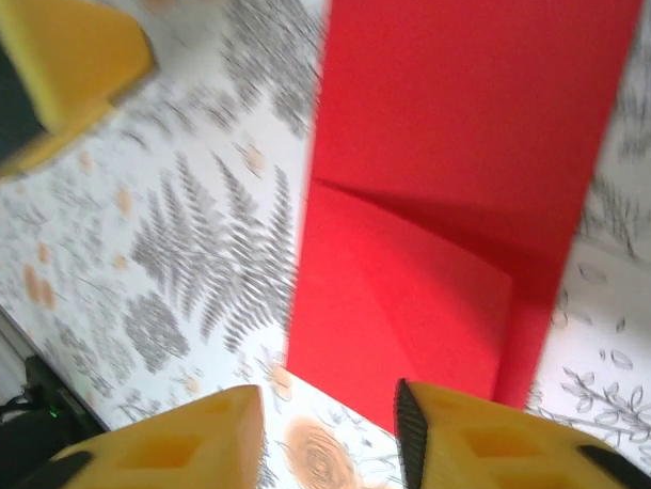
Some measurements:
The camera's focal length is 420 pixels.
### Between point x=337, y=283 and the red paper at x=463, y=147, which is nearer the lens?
the red paper at x=463, y=147

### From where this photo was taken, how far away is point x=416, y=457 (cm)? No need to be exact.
8 cm

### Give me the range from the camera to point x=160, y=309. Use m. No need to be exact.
0.25 m

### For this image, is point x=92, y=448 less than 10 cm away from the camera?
yes

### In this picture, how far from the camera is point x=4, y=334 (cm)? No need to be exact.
49 cm

